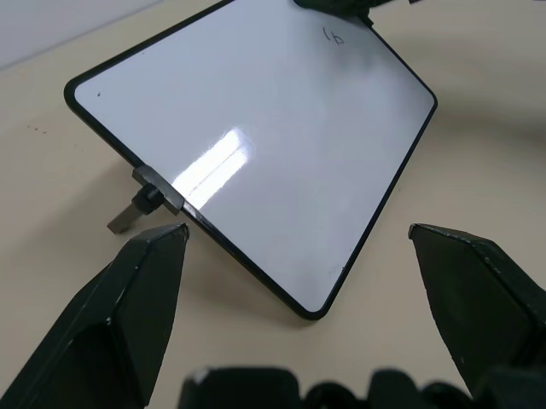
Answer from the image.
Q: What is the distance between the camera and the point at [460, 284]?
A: About 7.8 cm.
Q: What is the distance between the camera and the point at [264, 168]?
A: About 22.2 cm.
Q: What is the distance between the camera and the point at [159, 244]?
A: About 7.9 cm.
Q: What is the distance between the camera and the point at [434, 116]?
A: About 33.9 cm.
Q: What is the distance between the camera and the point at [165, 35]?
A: About 21.4 cm.
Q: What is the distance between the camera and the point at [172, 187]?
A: About 18.8 cm.
